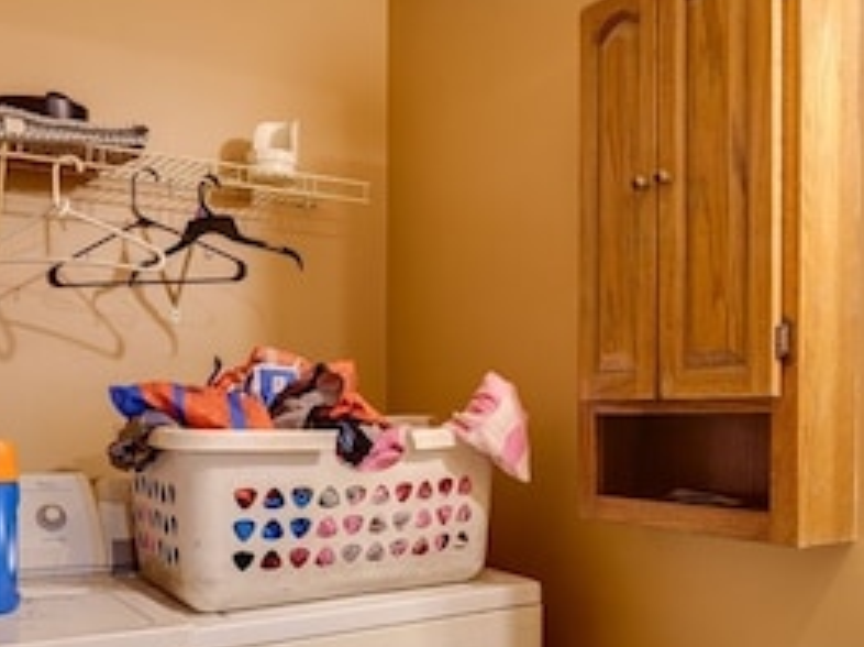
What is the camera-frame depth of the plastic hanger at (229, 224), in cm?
204.3
